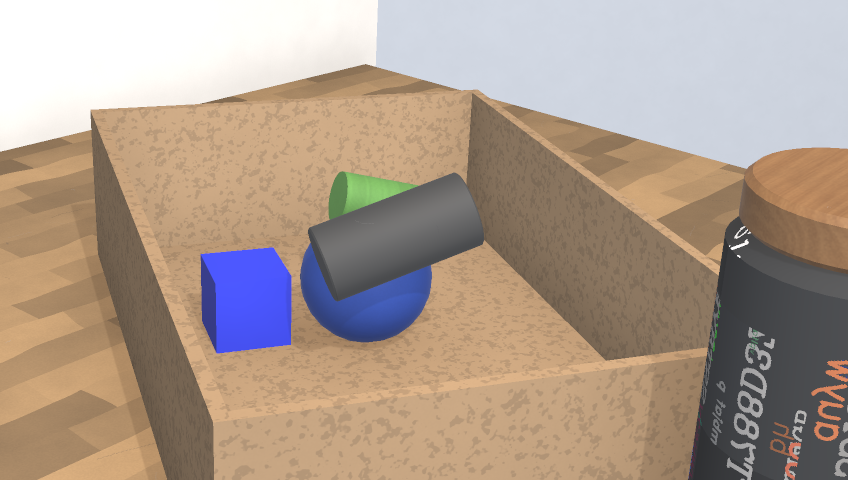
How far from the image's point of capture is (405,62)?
123.61 inches

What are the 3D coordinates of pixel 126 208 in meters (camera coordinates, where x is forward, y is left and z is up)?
(0.503, 0.117, 0.012)

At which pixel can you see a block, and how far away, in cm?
(246,299), 53.6 cm

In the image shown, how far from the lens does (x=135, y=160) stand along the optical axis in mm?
622

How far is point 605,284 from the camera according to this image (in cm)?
54.7

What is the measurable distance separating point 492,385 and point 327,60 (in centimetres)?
62.6

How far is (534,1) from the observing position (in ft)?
10.159

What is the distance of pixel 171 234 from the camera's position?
2.109 feet

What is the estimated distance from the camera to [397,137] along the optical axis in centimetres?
66.5

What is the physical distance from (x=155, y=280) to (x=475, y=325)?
182mm

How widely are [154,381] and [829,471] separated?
241 millimetres

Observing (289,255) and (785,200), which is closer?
(785,200)

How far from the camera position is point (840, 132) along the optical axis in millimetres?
3263

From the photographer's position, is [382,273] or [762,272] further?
[382,273]

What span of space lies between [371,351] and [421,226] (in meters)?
0.077

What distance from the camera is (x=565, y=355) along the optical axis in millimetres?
555

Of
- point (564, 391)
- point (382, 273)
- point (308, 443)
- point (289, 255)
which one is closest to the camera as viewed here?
point (308, 443)

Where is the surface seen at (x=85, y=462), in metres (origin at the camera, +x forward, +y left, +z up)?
(0.465, 0.123, -0.081)
